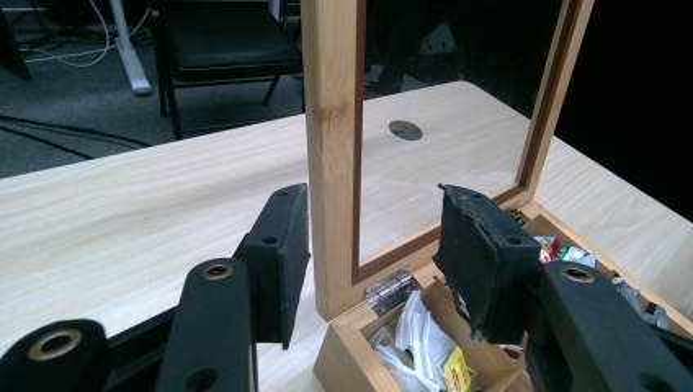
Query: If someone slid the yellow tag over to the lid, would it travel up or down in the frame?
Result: Up.
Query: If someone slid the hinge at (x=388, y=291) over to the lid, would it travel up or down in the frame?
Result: Up.
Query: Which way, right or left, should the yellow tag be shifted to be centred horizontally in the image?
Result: Left.
